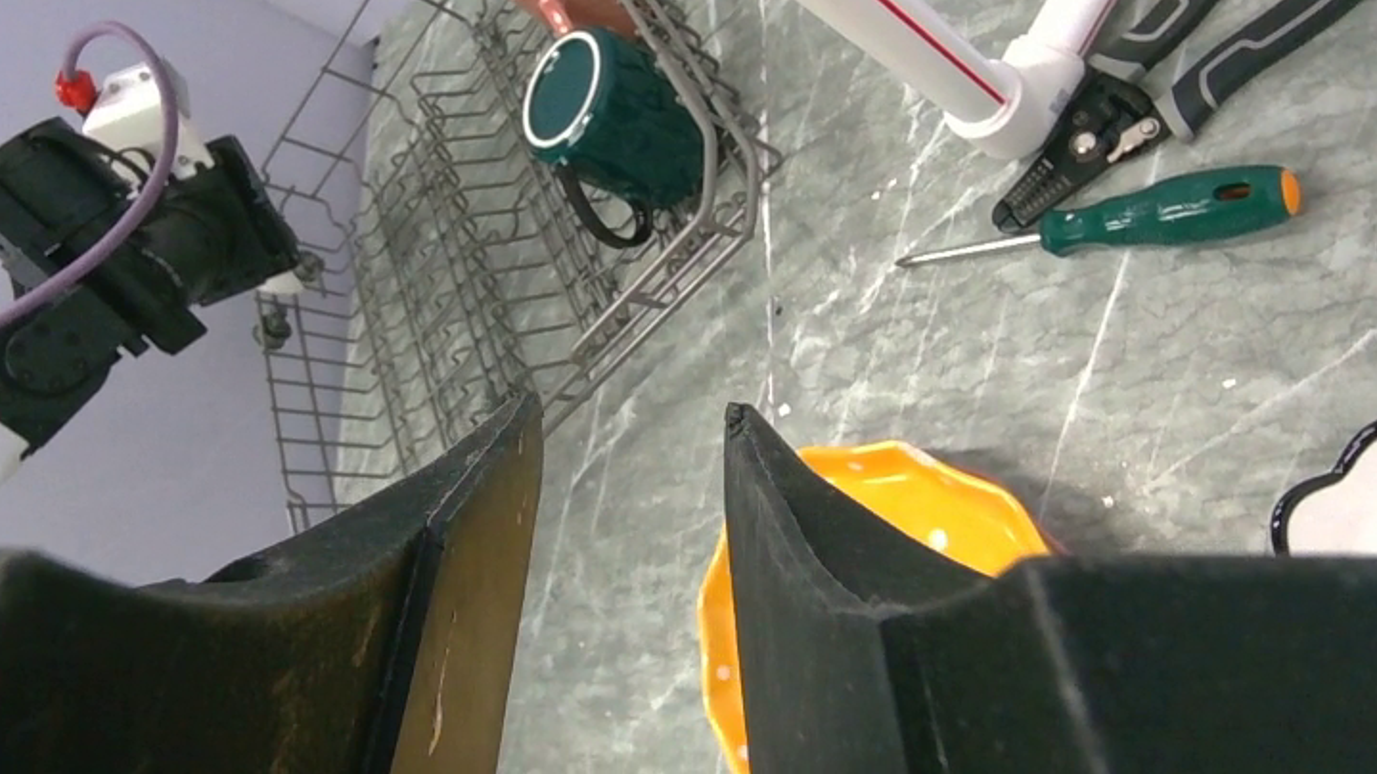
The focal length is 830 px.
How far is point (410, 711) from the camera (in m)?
0.072
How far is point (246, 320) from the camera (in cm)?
80.0
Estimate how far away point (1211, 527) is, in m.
0.305
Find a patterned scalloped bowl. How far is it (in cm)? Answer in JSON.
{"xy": [947, 508], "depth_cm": 33.9}
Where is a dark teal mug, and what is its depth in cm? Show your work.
Position in the image: (608, 125)
Opposite edges: (550, 48), (665, 208)
Apparent size = sqrt((665 - 550)**2 + (208 - 48)**2) = 197 px
Real size ~ 11.5 cm
Distance = focal length * real size / apparent size = 830 * 11.5 / 197 = 48.5 cm
